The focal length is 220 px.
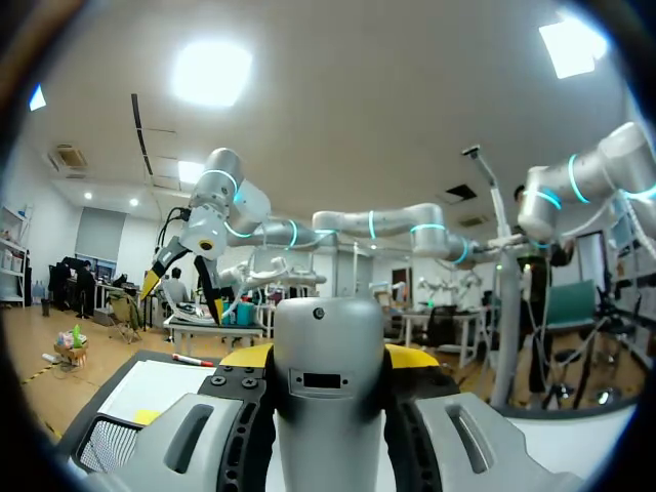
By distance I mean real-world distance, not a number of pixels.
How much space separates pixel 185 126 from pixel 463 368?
14.588 feet

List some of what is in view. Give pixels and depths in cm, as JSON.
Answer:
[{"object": "probe", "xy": [328, 401], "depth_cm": 7.1}]

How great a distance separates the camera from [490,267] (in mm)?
3859

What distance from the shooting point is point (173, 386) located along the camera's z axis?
0.294 m

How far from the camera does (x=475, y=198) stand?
3.045 meters

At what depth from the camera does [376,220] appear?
770 millimetres

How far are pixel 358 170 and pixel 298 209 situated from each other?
1.701m

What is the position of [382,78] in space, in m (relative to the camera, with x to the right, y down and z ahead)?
(0.400, -1.421, 1.300)

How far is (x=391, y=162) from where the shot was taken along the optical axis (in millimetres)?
2484

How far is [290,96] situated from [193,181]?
2293mm

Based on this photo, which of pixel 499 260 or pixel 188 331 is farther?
pixel 188 331

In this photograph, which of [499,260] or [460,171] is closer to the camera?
[499,260]

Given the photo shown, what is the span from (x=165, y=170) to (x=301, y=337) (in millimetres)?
3688

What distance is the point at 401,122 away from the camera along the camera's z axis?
5.872ft

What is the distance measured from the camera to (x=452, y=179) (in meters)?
2.653

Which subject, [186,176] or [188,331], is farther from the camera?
[186,176]

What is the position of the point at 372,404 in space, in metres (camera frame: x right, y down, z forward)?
(0.017, 0.064, 0.075)

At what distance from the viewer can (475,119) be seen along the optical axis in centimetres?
147.7
